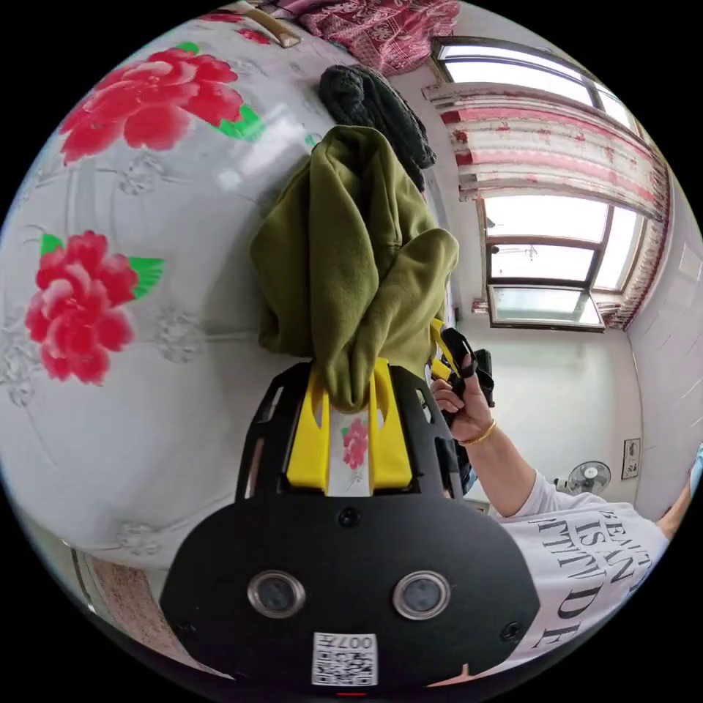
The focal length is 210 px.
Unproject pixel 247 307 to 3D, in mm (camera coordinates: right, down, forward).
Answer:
(-79, -37, 136)

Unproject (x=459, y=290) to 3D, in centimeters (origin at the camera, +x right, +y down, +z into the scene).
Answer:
(115.3, -74.4, 202.7)

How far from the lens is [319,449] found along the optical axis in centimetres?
7.0

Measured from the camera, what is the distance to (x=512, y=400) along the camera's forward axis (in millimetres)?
1776

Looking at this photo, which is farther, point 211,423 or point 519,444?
point 519,444

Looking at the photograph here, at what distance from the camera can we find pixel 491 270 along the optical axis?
1895mm

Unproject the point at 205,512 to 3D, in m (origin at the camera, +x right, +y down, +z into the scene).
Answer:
(-0.100, 0.104, 0.091)

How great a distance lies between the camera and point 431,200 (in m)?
1.029

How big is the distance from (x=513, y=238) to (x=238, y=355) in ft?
7.880

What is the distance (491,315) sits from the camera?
75.62 inches

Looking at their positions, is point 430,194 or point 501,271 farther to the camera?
point 501,271

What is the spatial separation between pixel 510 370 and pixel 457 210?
1712mm

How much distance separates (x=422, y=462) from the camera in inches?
2.57

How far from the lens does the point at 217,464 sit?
10.8 centimetres

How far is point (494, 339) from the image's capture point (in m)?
2.090

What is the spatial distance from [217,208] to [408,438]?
18.2 centimetres

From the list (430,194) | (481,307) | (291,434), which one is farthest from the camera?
(481,307)

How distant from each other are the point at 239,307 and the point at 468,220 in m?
1.947

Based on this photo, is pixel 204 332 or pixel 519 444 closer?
pixel 204 332

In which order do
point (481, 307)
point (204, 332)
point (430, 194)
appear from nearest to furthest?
point (204, 332), point (430, 194), point (481, 307)

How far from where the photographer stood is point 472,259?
65.28 inches

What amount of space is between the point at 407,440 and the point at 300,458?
4.0 cm

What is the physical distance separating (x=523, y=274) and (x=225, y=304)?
2.743m
